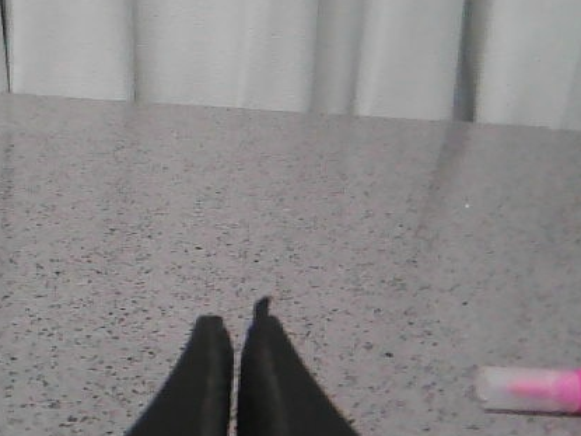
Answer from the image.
Query: I'd like the distance from the camera to the point at (382, 66).
[a] 0.99m [b] 0.62m [c] 0.38m [d] 1.60m
Result: b
Query: Estimate the camera's range to the point at (473, 405).
[a] 0.14m [b] 0.27m
Result: b
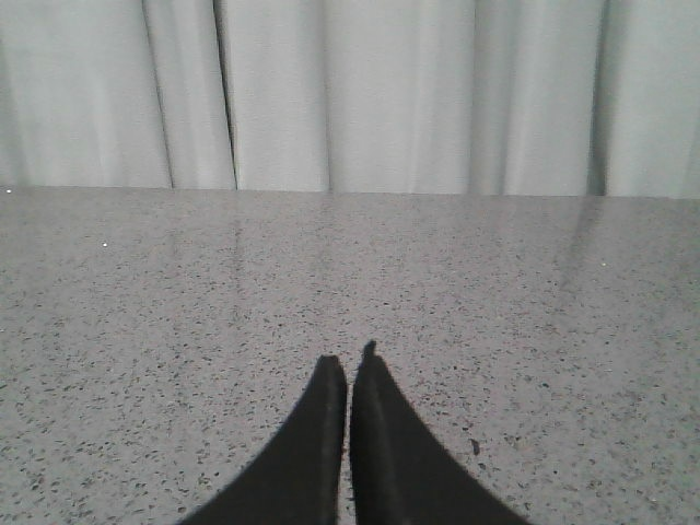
Query: I'd like the distance from the camera to the point at (511, 416).
[a] 0.26m [b] 0.14m [c] 0.83m [d] 0.46m
Result: a
Query: Estimate the camera's range to the point at (84, 104).
[a] 1.13m [b] 0.32m [c] 0.60m
Result: c
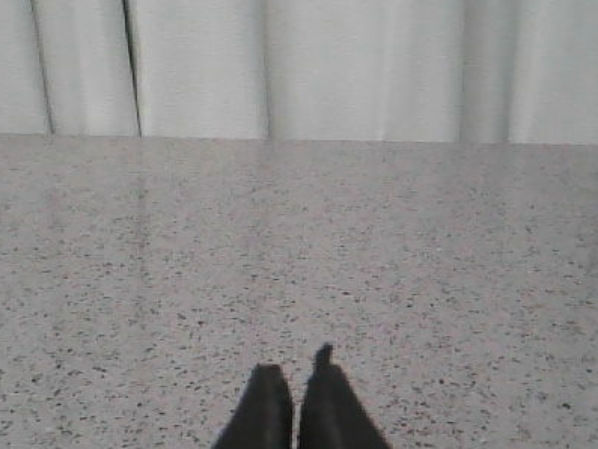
Query: I'd like the distance from the camera to the point at (351, 73).
[a] 1.30m [b] 0.61m
Result: b
Query: Estimate the camera's range to the point at (547, 115).
[a] 0.34m [b] 0.61m
Result: b
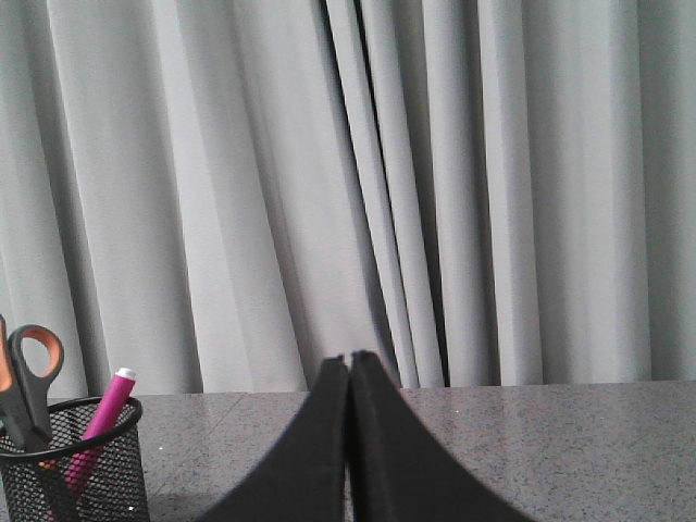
Query: I'd like the distance from the camera to the point at (81, 450).
[a] 0.14m [b] 0.31m
Result: b
Query: Estimate the camera's range to the point at (481, 449).
[a] 0.30m [b] 0.47m
Result: b
